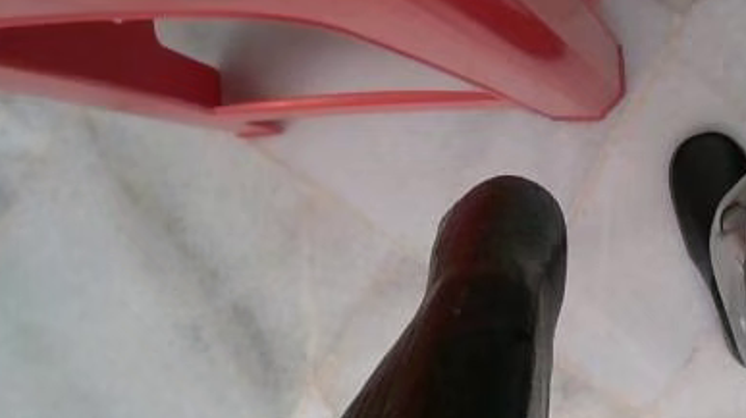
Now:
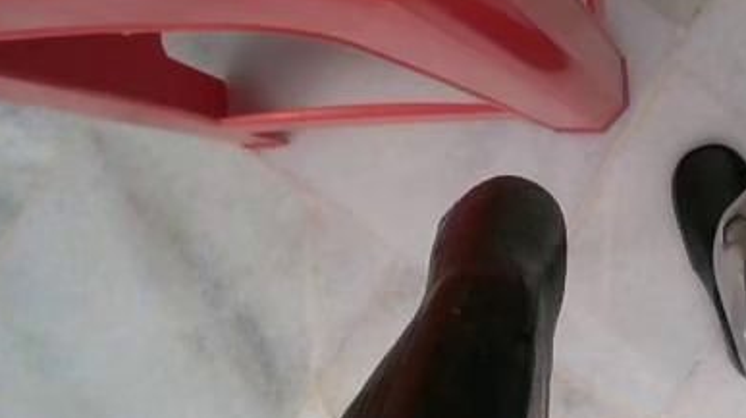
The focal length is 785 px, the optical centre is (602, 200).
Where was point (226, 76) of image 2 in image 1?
[219, 64]
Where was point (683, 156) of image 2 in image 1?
[680, 144]
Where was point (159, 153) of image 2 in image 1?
[153, 142]
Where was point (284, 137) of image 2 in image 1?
[279, 126]
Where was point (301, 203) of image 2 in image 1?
[297, 192]
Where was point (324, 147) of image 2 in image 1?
[320, 136]
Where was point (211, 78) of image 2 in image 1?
[204, 66]
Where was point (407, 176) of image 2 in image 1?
[403, 165]
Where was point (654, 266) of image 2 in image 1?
[651, 255]
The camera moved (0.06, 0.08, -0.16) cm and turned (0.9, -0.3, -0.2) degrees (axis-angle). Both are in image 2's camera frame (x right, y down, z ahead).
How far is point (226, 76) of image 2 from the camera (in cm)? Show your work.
Same point in image 1: (219, 64)
Lens distortion: small
Corrected for the turn = (219, 64) rotated by (-0.9, 0.3, 0.2) degrees = (226, 76)
Shift in x = 226 - 226 = 0 px, too small to triangulate
Estimated depth ~ 64.5 cm
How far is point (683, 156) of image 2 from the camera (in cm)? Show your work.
Same point in image 1: (680, 144)
Lens distortion: small
Corrected for the turn = (680, 144) rotated by (-0.9, 0.3, 0.2) degrees = (684, 157)
Shift in x = 684 - 683 = 1 px, too small to triangulate
Estimated depth ~ 62.7 cm
